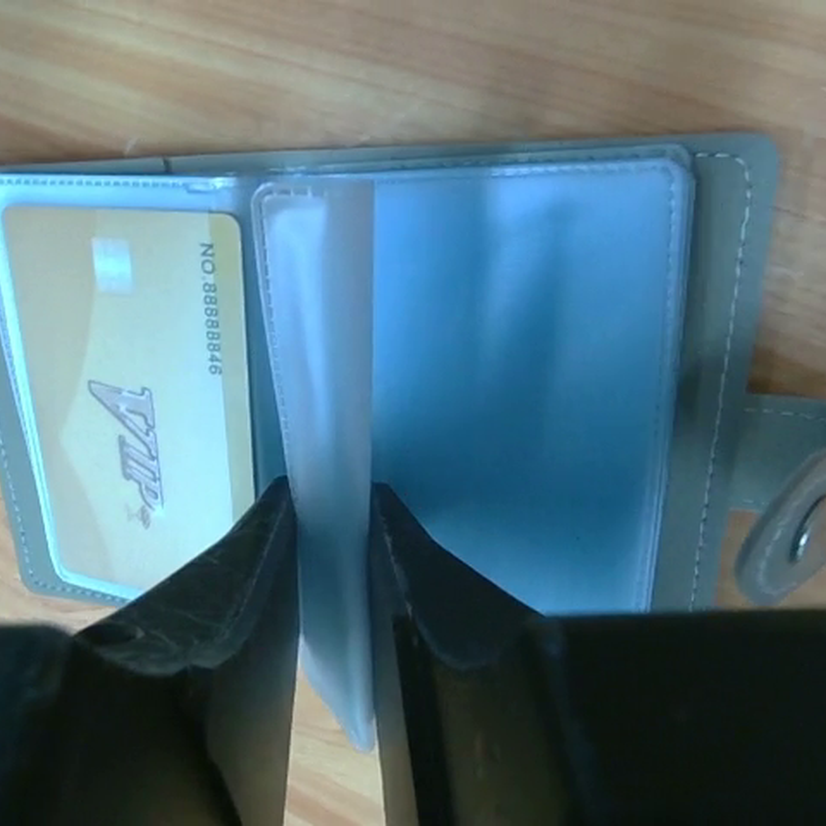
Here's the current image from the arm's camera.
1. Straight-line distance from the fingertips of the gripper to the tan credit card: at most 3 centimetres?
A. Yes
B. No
B. No
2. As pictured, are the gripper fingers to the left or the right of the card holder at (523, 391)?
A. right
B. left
B. left
